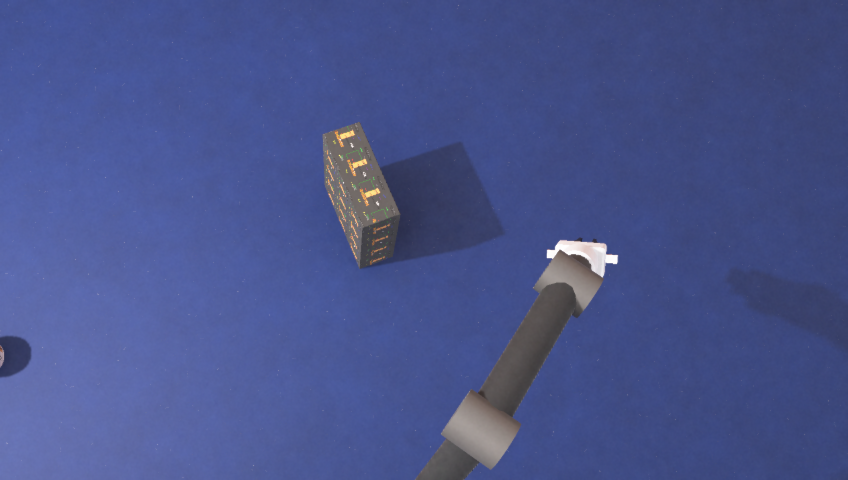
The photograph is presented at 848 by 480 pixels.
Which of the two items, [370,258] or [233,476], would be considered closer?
[233,476]

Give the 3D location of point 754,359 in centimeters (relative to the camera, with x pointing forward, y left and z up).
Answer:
(146.9, -56.9, -20.6)

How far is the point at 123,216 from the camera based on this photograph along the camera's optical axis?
1.451m

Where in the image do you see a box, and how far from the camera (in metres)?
(360, 195), 1.284 metres

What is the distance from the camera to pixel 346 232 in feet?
4.757

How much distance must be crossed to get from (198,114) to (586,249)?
0.796 metres

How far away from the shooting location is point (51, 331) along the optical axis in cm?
137.5

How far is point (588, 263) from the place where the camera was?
103.7 cm

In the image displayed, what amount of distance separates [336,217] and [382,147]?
15.8cm

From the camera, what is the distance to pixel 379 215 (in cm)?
127.6

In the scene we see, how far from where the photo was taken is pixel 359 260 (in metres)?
1.421

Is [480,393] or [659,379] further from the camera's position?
[659,379]

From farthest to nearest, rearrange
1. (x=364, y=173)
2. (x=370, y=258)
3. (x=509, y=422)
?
(x=370, y=258) > (x=364, y=173) > (x=509, y=422)

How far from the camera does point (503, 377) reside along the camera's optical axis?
87.6cm

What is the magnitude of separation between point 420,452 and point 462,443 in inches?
21.41

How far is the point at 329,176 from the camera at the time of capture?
140.5 cm

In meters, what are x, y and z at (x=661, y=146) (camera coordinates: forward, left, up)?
(1.592, -0.443, 0.174)

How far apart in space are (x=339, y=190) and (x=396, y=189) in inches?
7.15
